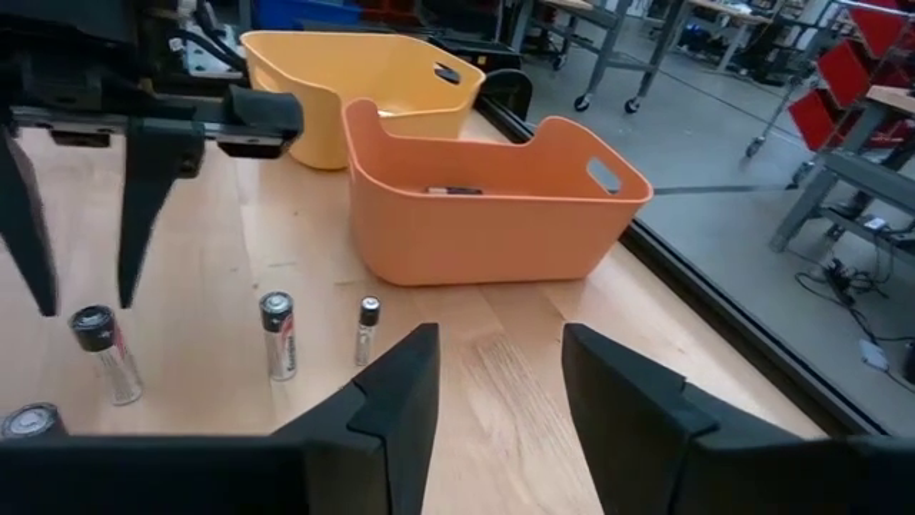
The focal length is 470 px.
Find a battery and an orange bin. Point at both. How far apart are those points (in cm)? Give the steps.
Battery: at (278, 321), depth ~ 20.6 cm
Orange bin: at (532, 231), depth ~ 28.9 cm
Difference across the image ~ 13.3 cm
Depth difference = 28.9 - 20.6 = 8.3 cm
Straight-line distance = sqrt(difference across the image**2 + depth difference**2) = sqrt(13.3**2 + 8.3**2) = 15.7 cm
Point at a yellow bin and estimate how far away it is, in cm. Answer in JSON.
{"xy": [329, 66], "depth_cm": 47.3}
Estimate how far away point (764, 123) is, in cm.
443.2
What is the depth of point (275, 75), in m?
0.36
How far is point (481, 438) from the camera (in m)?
0.23
